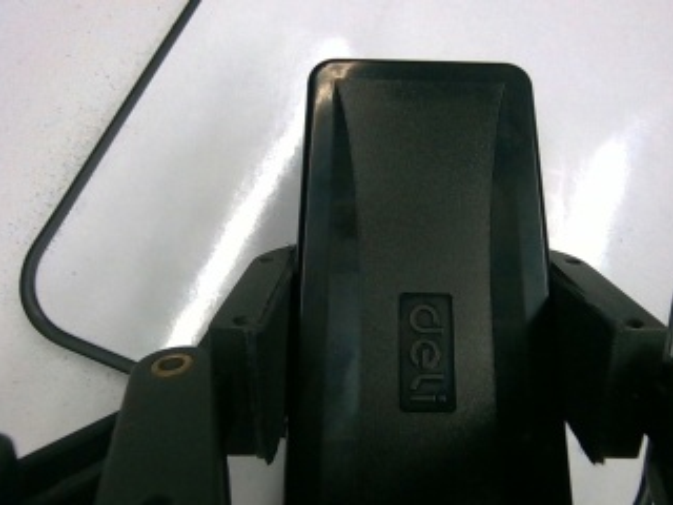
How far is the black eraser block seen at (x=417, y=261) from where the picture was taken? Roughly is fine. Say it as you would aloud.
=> eight centimetres
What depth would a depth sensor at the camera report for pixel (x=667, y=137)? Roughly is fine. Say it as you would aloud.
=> thirteen centimetres
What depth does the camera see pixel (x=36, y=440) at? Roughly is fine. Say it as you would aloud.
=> twelve centimetres
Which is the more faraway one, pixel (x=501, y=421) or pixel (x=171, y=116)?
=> pixel (x=171, y=116)
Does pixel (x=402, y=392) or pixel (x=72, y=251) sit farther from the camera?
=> pixel (x=72, y=251)
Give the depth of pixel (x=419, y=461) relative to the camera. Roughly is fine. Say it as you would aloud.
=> seven centimetres
